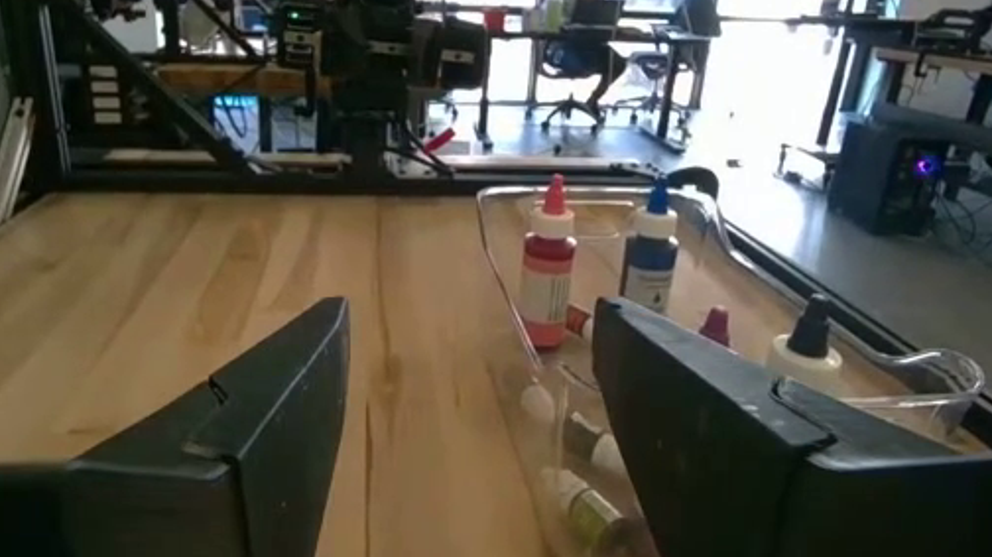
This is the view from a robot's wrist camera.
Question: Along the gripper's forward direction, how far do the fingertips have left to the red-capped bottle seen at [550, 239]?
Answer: 29.5 centimeters

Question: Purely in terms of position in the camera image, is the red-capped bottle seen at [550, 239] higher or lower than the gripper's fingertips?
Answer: higher

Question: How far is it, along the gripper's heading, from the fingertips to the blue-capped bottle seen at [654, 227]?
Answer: 30.4 centimeters

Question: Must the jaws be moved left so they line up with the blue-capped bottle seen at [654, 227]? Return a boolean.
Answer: false

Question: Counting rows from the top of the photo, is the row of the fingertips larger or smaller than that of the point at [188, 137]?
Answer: larger

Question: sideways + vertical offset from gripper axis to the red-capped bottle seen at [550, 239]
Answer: right: 6.9 centimeters, then down: 9.9 centimeters

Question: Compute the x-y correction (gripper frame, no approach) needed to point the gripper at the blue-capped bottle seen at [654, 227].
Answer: right: 14.0 centimeters, then down: 9.4 centimeters

